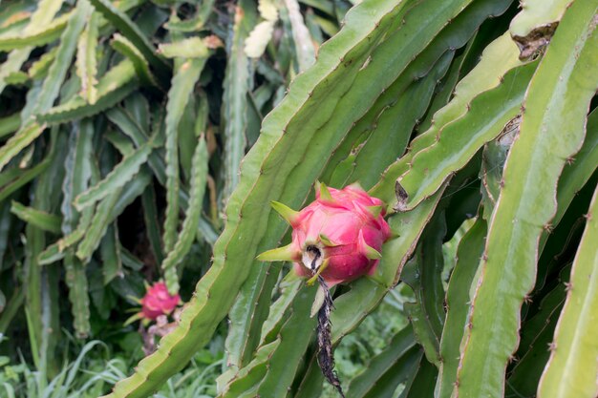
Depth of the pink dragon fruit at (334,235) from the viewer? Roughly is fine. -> 39 in
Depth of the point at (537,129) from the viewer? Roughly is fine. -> 38 in
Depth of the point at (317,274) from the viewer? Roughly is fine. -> 38 in
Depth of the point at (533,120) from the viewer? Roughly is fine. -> 38 in
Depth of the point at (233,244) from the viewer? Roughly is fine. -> 42 in
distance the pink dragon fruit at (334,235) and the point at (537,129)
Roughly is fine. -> 8 in
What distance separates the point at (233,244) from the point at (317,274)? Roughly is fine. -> 5 in
